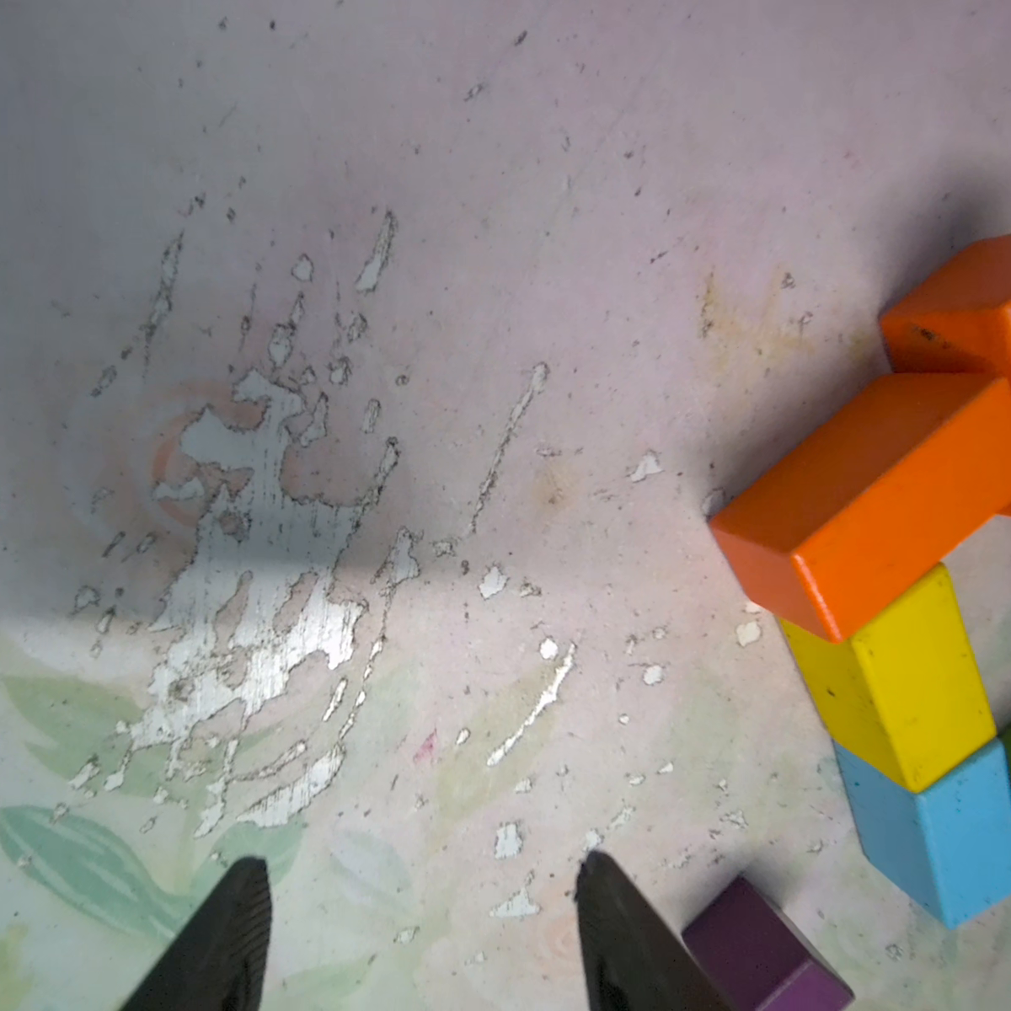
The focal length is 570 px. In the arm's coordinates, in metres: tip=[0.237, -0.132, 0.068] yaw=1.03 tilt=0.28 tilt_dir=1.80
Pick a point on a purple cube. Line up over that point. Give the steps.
Purple cube: at (756, 956)
Where the gripper would land: (384, 677)
Error right in the image ≈ 0.109 m
Error up in the image ≈ -0.090 m
Image right, in the arm's axes = (cos(yaw), sin(yaw)) = (cos(1.03), sin(1.03)) = (0.515, 0.857)
Image up, in the arm's axes = (-sin(yaw), cos(yaw)) = (-0.857, 0.515)
Move = error right × image right + error up × image up = 0.109 × (0.515, 0.857) + (-0.090) × (-0.857, 0.515) = (0.133, 0.047) m
Target = tip + move = (0.237, -0.132) + (0.133, 0.047) = (0.370, -0.085) m
Distance to move = √(0.133² + 0.047²) = 0.141 m
Lined up to begin with (within 0.02 m)? 0.141 ≥ 0.02, so no
